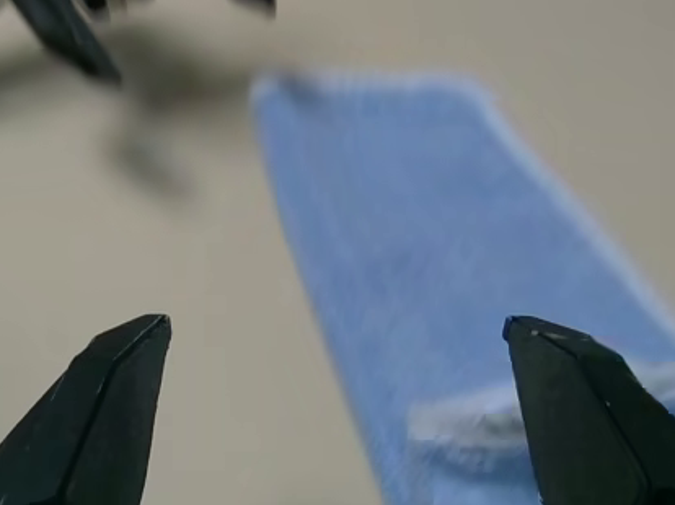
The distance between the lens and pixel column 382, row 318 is 23.5 cm.
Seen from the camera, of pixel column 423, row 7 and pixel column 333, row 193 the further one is pixel column 423, row 7.
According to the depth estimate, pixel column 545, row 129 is 32.1 cm from the camera.
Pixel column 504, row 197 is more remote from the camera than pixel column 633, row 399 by 19.0 cm.
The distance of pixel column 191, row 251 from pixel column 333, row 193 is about 6.7 cm.
